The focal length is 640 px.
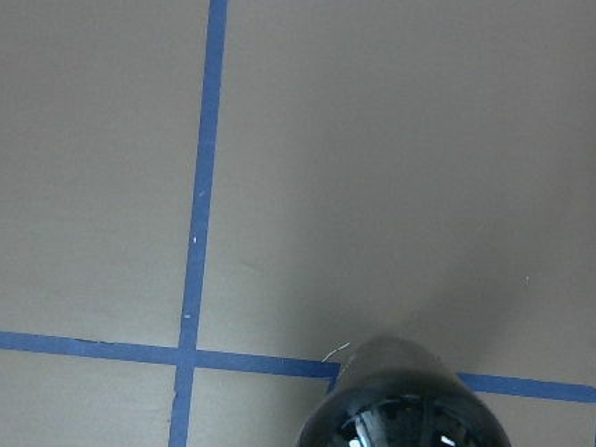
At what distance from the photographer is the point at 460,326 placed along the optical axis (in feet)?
1.168

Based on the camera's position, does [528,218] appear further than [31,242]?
No

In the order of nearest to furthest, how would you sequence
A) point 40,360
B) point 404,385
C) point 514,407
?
point 404,385 → point 514,407 → point 40,360

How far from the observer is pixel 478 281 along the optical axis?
35.6 centimetres

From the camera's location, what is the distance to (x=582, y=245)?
0.352 m

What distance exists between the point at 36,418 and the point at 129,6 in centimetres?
23.9

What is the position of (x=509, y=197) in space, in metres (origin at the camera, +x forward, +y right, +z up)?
(0.357, 0.120, 0.015)

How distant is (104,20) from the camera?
0.380 metres

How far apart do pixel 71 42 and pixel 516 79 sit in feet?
0.824

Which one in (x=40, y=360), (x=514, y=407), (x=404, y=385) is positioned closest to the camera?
(x=404, y=385)

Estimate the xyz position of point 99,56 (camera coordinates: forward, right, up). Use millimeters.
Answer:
(379, -111, 93)

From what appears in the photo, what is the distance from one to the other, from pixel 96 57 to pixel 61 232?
0.329 ft

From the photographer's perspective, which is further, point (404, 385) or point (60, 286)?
point (60, 286)

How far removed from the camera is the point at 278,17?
37.2cm

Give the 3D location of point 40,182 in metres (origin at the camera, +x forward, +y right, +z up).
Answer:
(0.379, -0.144, 0.023)

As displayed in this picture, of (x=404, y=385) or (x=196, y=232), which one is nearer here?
(x=404, y=385)

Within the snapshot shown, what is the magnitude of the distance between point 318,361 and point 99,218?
0.148 meters

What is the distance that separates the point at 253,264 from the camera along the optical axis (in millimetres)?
367

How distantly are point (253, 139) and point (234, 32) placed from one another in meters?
0.061

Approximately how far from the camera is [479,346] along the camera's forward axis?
35.5 cm

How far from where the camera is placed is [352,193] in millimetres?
364

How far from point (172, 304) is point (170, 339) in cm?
2.0

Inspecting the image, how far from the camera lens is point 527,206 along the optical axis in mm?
355
